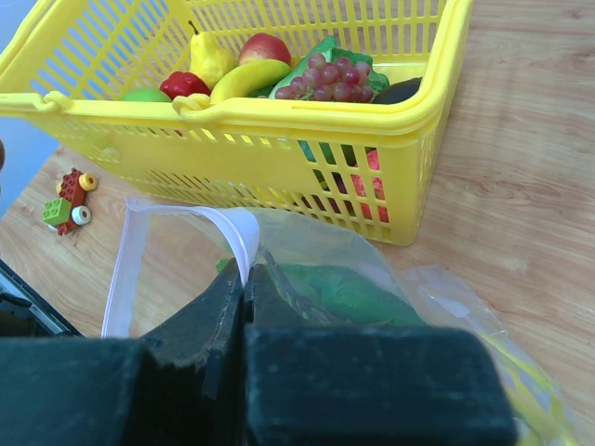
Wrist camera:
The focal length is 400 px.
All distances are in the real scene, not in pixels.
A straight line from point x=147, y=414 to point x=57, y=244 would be 653 mm long.
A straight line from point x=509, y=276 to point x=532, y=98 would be 209 mm long.
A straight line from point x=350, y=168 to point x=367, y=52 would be 314 mm long.
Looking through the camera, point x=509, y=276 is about 378 mm away.
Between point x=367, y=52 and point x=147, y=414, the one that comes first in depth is point x=147, y=414.
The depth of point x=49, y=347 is 32 mm.
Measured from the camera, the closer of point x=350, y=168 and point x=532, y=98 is point x=350, y=168.
